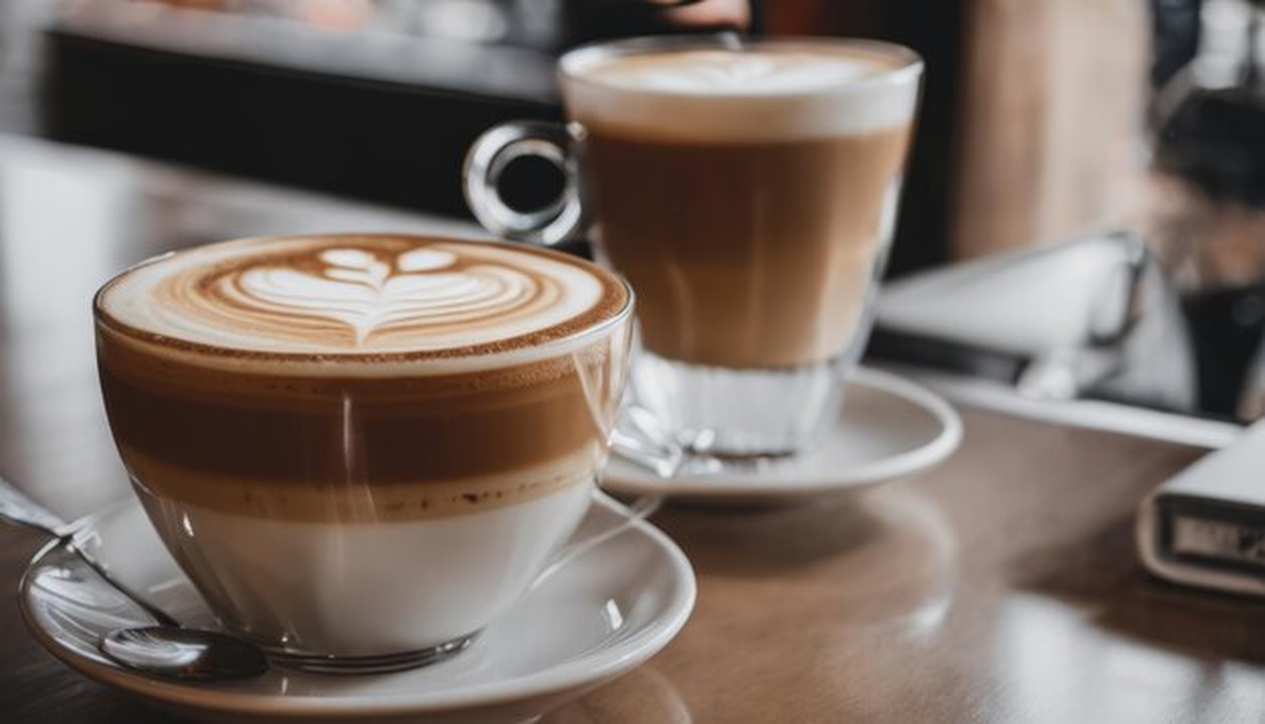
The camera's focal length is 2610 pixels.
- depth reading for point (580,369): 512 mm.
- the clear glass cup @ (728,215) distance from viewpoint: 638 mm.
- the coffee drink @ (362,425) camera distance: 491 mm.
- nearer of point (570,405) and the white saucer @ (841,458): Point (570,405).
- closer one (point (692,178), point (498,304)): Point (498,304).
